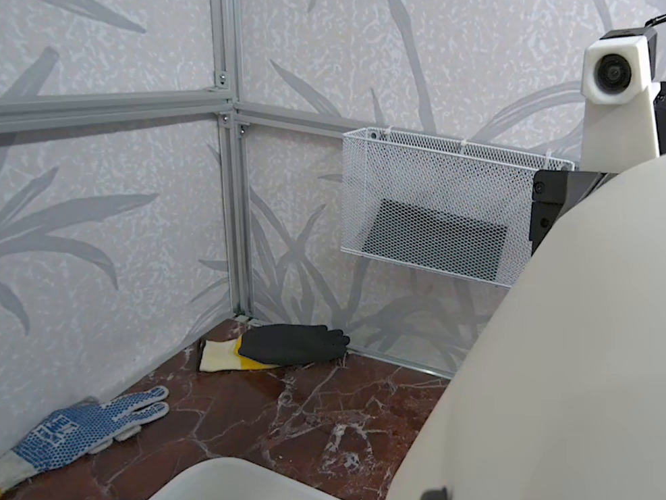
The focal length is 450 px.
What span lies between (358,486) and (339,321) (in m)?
0.40

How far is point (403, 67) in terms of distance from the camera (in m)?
0.74

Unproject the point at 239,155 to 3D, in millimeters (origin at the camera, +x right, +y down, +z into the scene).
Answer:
(-161, -166, 929)

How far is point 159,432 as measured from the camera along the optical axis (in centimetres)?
70.5

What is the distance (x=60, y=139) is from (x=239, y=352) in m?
0.37

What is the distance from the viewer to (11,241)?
665 mm

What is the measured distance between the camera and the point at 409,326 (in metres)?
0.89

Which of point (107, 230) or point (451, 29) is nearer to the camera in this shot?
point (451, 29)

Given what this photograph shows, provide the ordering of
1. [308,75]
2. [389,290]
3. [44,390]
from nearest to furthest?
[44,390], [308,75], [389,290]

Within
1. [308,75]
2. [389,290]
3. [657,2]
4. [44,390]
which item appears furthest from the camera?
[389,290]

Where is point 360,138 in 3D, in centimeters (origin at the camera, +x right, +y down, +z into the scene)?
(5.0, -16.3, 72.8)

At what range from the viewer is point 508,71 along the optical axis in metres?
0.66

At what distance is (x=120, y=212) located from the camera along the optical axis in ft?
2.56

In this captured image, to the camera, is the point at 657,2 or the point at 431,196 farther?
the point at 431,196

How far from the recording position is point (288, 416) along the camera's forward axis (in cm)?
71.6

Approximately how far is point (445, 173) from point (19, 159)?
1.789 feet

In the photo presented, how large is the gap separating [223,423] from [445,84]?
1.922ft

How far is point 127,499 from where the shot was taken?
23.96 inches

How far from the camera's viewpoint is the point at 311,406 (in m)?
0.73

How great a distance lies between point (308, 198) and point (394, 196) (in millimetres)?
195

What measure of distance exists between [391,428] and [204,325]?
0.45m

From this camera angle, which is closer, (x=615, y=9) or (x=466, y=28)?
(x=615, y=9)

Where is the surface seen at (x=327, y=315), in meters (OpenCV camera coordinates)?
(-0.001, 0.128, 0.972)
